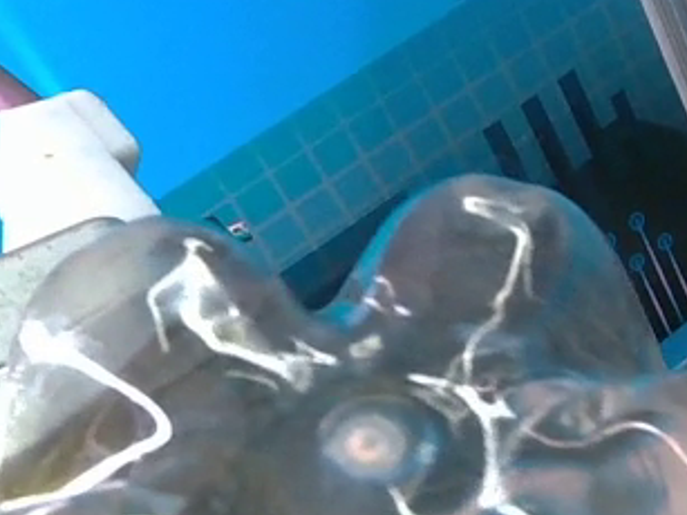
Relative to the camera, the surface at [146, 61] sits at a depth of 680 mm.
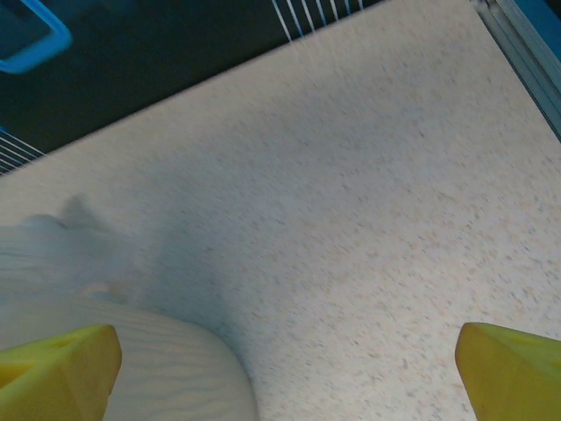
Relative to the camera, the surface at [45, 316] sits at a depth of 195 mm.
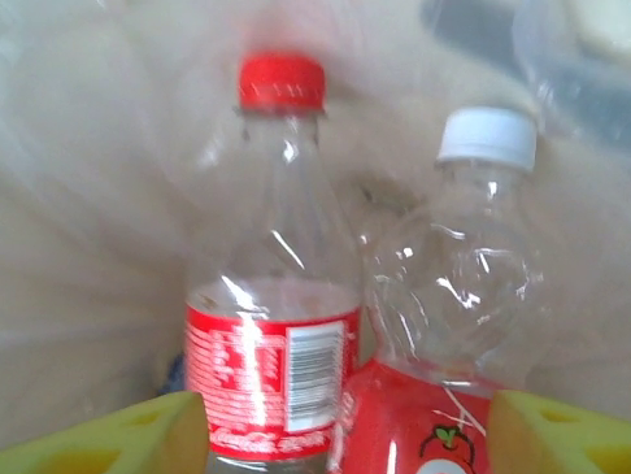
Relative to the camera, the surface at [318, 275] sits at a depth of 167 mm.
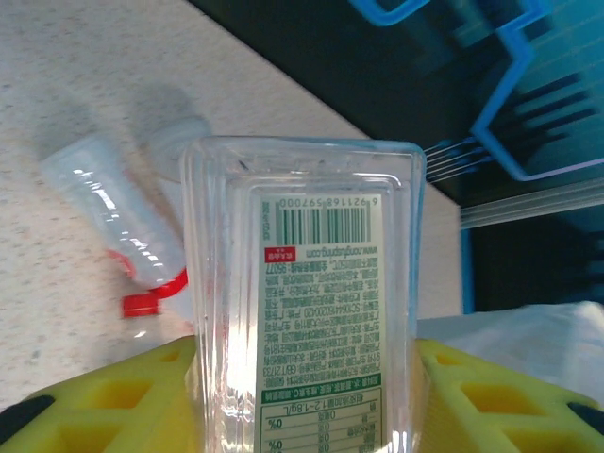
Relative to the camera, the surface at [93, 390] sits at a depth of 67 mm.
